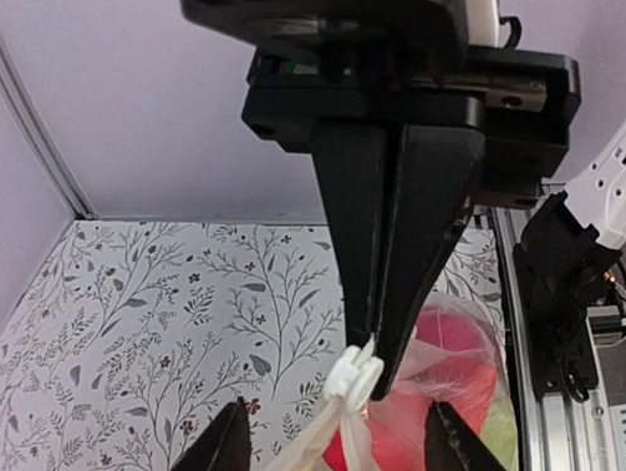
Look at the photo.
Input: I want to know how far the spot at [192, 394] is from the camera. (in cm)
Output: Estimated at 43.4 cm.
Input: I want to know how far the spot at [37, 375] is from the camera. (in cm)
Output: Estimated at 47.6 cm.
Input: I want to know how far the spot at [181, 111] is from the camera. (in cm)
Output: Estimated at 56.5 cm.
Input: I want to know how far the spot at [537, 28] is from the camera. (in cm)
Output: Estimated at 39.8 cm.
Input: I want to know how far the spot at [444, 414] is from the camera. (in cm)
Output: Estimated at 8.5 cm.
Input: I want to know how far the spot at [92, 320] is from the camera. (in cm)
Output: Estimated at 52.9 cm.
